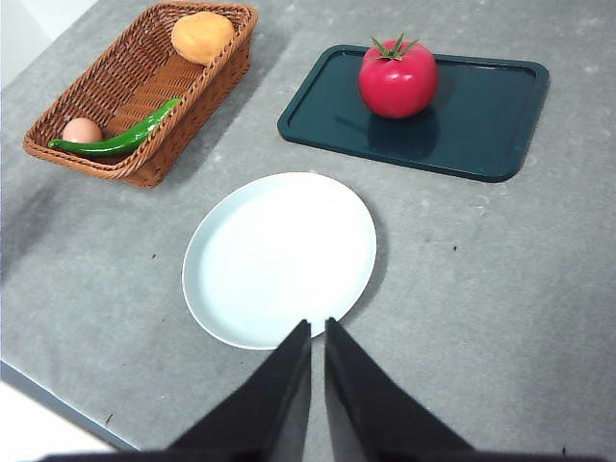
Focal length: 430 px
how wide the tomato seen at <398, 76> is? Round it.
Maybe 0.08 m.
